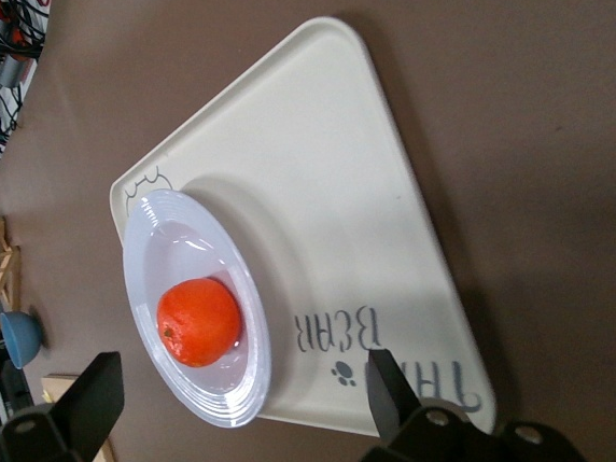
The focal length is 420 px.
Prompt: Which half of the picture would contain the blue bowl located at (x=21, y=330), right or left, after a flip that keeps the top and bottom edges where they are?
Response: right

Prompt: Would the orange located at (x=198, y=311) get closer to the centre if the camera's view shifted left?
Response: yes

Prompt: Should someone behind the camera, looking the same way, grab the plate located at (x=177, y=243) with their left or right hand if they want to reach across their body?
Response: right

